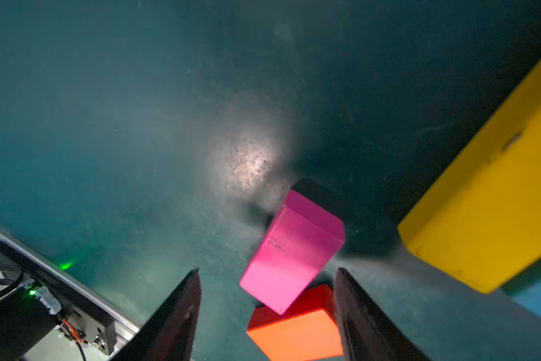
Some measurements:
the tilted magenta block at [292, 249] depth along approach from the gripper tips:
0.6 cm
end effector tip to the red block at [295, 325] distance:
3.6 cm
L/R of the tilted magenta block at [292, 249] w.r.t. gripper:
right
the tilted magenta block at [292, 249] vertical displacement from end effector boresight, wrist camera:
1.7 cm up
